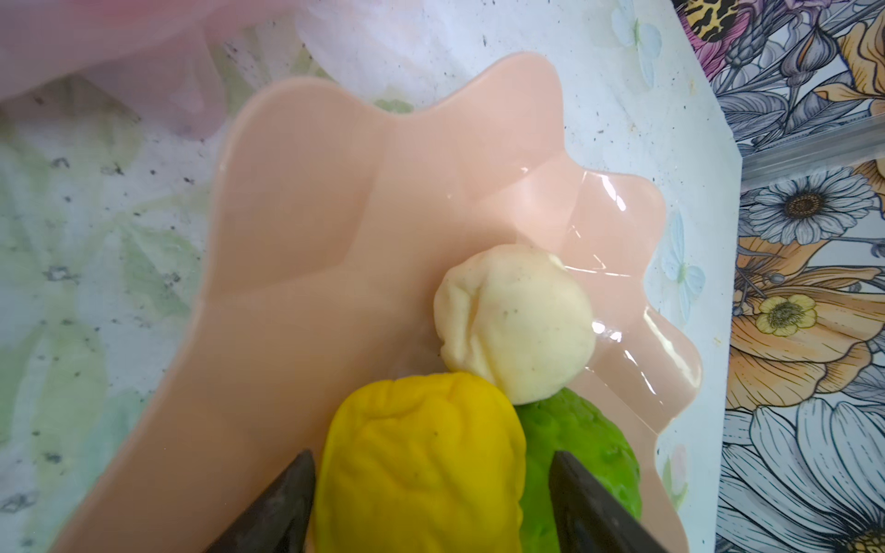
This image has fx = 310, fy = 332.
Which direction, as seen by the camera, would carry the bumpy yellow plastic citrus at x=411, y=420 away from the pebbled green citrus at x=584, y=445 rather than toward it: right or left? left
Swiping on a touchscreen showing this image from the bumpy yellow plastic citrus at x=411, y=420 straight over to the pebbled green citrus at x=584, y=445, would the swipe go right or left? right
